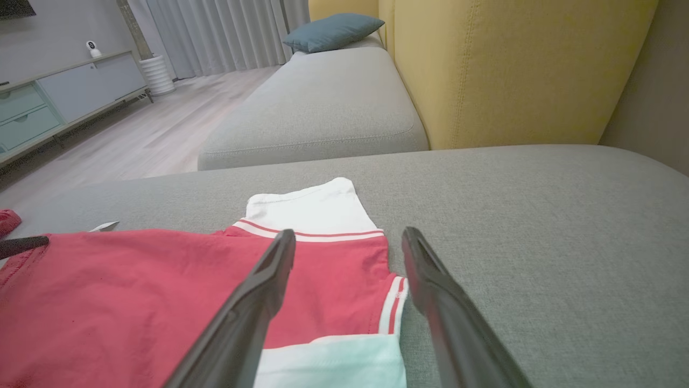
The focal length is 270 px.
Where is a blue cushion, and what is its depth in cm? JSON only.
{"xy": [334, 29], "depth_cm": 145.2}
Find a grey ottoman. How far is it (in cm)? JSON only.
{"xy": [318, 112], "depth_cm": 64.8}
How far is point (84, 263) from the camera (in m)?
0.274
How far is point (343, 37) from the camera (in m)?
1.452
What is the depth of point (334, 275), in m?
0.228
